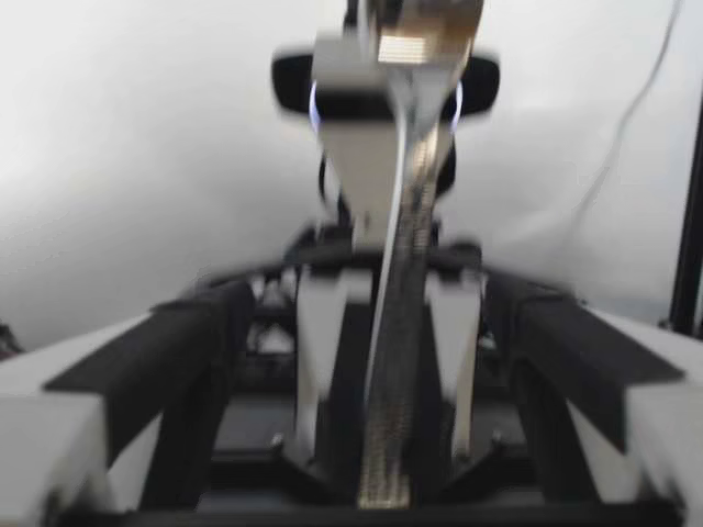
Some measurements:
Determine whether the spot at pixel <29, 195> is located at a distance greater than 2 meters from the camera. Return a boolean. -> false
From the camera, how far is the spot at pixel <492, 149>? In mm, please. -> 783
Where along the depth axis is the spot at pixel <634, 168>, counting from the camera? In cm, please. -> 76.8
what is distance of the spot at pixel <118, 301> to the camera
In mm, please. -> 835
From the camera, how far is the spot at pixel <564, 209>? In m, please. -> 0.813
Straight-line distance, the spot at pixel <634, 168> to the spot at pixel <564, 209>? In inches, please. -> 3.5
